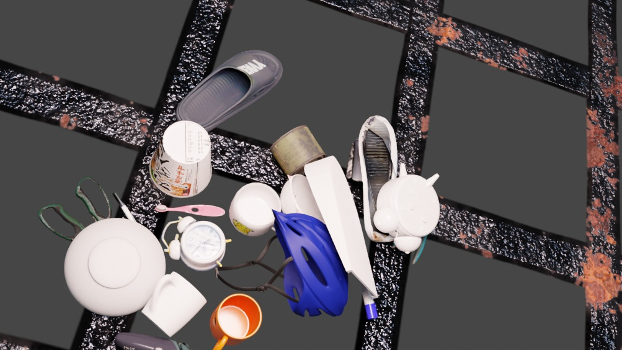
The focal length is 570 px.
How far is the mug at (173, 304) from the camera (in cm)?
98.7
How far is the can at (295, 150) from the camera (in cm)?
114.8
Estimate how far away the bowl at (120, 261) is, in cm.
99.8
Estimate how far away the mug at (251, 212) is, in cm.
109.8
